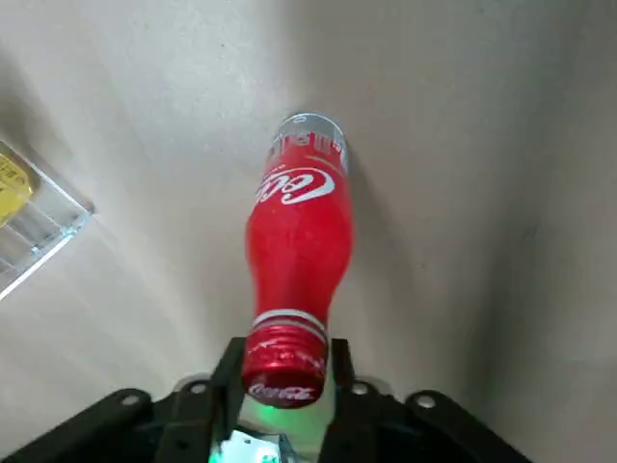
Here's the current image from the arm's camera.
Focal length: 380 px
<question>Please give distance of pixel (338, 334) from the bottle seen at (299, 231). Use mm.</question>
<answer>257 millimeters</answer>
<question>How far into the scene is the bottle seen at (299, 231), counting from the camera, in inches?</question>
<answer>6.0 inches</answer>
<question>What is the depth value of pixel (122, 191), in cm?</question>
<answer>29.6 centimeters</answer>
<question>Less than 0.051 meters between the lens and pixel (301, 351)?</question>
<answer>nope</answer>
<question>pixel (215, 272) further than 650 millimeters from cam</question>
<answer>nope</answer>
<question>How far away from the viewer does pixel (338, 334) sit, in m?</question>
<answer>0.384 meters</answer>
